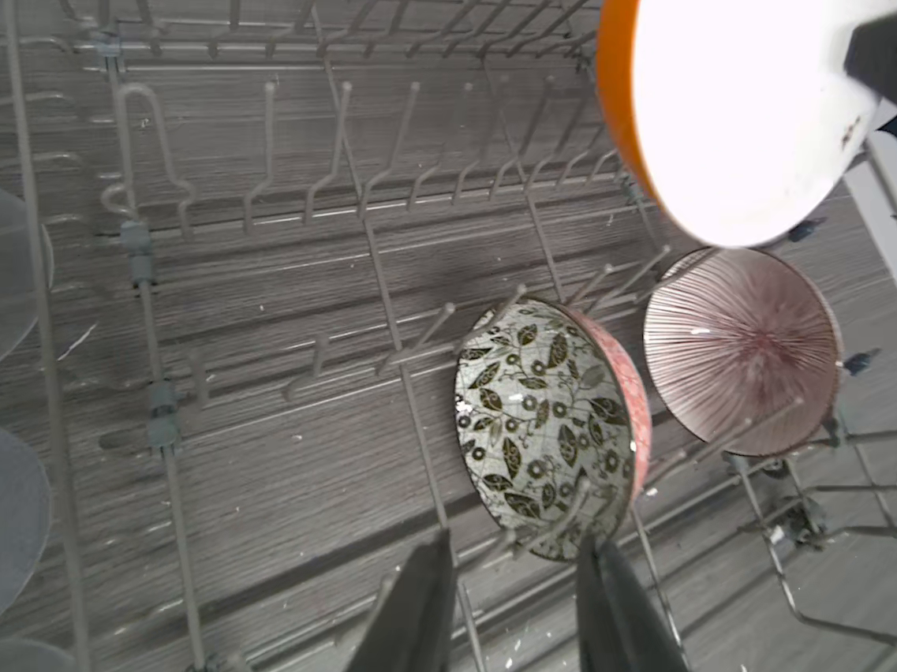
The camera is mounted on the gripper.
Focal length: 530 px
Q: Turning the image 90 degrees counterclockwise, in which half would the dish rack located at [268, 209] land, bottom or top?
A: Bottom.
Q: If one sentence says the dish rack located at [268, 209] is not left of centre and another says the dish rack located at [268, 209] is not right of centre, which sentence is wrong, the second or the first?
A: The first.
